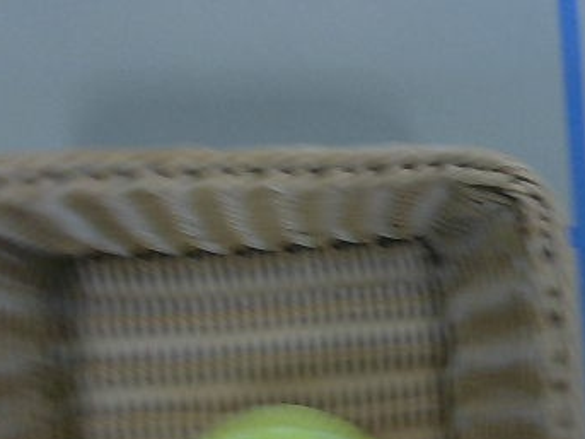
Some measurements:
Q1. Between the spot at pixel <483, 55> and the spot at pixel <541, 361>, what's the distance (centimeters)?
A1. That's roughly 16.3 centimeters.

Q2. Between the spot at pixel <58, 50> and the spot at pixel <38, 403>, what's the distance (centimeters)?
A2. That's roughly 17.7 centimeters.

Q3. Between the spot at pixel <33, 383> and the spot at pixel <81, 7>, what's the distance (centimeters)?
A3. That's roughly 18.9 centimeters.

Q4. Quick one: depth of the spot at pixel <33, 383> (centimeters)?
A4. 36.3 centimeters or so.

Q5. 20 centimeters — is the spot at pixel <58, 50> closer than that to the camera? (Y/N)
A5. N

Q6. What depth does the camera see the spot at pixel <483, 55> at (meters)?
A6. About 0.380 meters.

